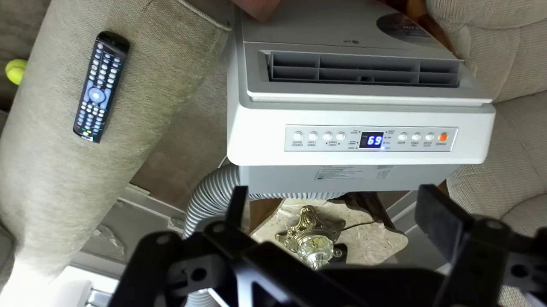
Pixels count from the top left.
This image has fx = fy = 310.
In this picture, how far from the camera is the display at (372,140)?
Relative to the camera, the display at (372,140) sits at a depth of 54.6 centimeters.
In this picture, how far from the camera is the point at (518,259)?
Relative to the camera, the point at (518,259) sits at a depth of 11.1 centimeters.
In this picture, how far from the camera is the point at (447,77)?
Relative to the camera, the point at (447,77) sits at a depth of 57.2 centimeters.
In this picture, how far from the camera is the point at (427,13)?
Relative to the camera, the point at (427,13) sits at a depth of 83.7 centimeters.
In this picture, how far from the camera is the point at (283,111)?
Relative to the camera, the point at (283,111) sits at a depth of 50.0 centimeters.
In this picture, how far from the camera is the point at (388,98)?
Relative to the camera, the point at (388,98) sits at a depth of 52.4 centimeters.
